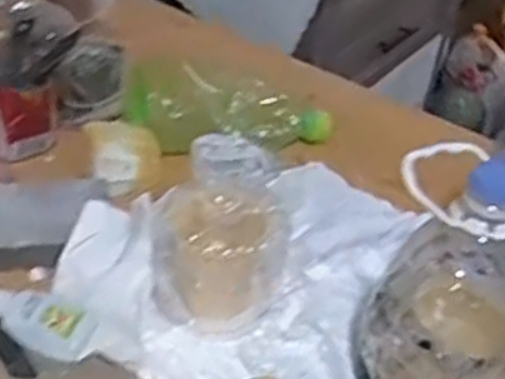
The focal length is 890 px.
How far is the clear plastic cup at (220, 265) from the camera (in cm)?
63.5
